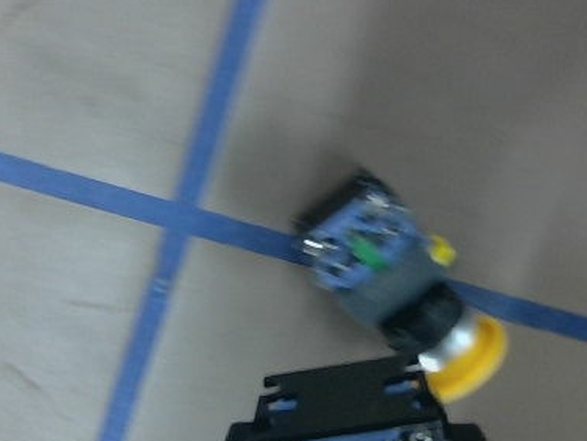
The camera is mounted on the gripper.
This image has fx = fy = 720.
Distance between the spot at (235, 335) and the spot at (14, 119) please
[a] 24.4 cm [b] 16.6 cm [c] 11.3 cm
c
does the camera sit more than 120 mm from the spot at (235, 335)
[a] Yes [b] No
a
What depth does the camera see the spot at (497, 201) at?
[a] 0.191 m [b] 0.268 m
b
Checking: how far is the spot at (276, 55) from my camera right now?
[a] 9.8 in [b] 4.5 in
a
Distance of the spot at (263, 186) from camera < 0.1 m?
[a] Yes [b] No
b
